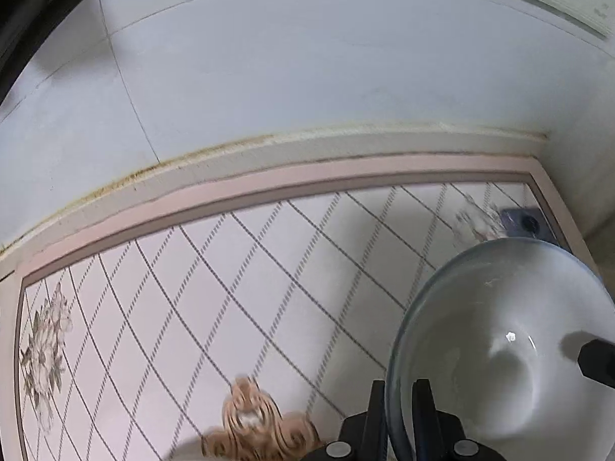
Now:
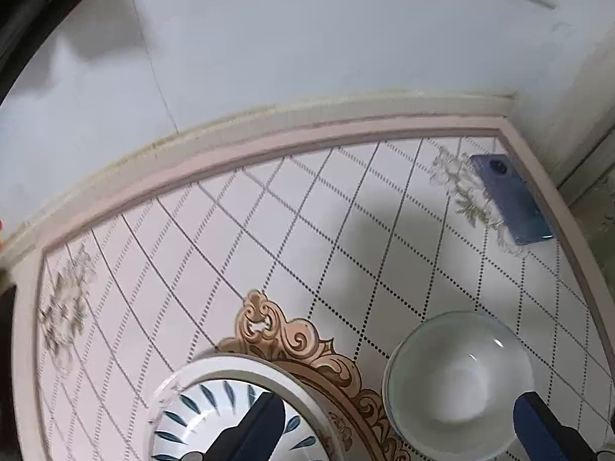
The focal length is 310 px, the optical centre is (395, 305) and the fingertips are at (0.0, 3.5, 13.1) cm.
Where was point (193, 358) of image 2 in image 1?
[178, 448]
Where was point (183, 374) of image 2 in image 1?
out of view
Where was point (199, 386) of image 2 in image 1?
out of view
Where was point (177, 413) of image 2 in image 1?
out of view
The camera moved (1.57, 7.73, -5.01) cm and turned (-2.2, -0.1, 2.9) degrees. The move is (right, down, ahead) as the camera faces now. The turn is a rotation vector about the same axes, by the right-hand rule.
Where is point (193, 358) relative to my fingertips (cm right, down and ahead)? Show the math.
Match in image 1: (178, 448)
Lens distortion: too large to triangulate
Depth ≈ 26.8 cm
Right of the camera ≈ -21.0 cm
Down from the camera ≈ 5.5 cm
From the fingertips = (right, down, depth) - fingertips = (-21.0, 5.5, 26.8) - (0.0, 3.5, 13.1) = (-21.0, 2.0, 13.7) cm
Between the fingers? no
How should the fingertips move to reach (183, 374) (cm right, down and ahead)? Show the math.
Match in image 1: out of view, so can't triangulate
Depth ≈ 23.0 cm
Right of the camera ≈ -19.4 cm
Down from the camera ≈ 6.3 cm
From the fingertips = (right, down, depth) - fingertips = (-19.4, 6.3, 23.0) - (0.0, 3.5, 13.1) = (-19.4, 2.8, 9.9) cm
Between the fingers? no
